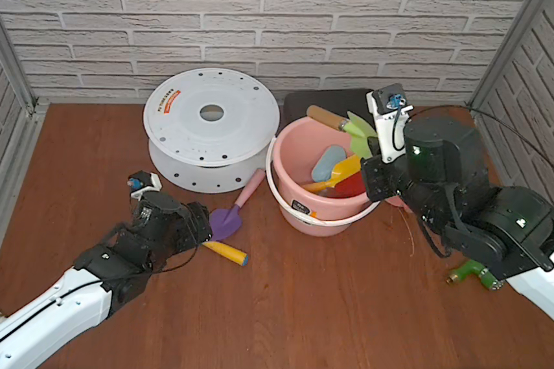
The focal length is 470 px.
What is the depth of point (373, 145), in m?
0.61
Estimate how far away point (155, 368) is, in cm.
82.0
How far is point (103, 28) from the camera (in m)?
1.09
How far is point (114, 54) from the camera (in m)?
1.15
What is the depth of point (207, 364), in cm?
83.1
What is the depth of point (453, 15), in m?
1.06
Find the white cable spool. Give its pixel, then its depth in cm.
(207, 131), 104.6 cm
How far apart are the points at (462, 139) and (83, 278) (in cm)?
45.0
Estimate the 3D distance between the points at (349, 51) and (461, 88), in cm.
34.0
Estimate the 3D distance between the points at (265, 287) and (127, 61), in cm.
63.8
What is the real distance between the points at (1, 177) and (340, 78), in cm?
87.8
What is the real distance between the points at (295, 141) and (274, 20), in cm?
32.0
